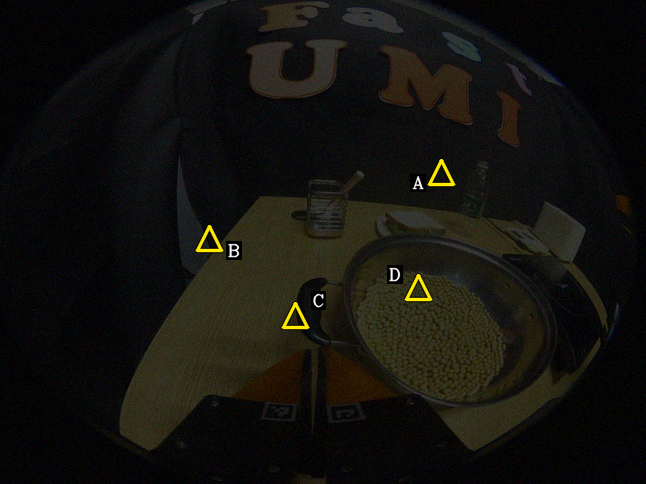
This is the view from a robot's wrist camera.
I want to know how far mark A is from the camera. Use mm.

Approximately 630 mm.

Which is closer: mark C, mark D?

Mark C.

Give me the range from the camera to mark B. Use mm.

Approximately 739 mm.

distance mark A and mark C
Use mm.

Approximately 704 mm.

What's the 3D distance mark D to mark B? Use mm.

Approximately 738 mm.

